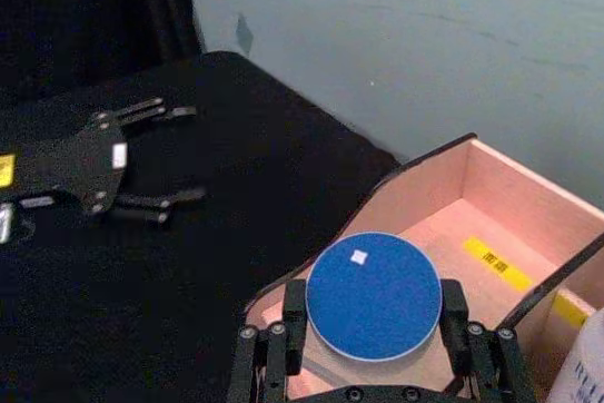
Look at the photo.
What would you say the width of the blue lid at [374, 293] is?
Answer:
I'd put it at 1.8 in.
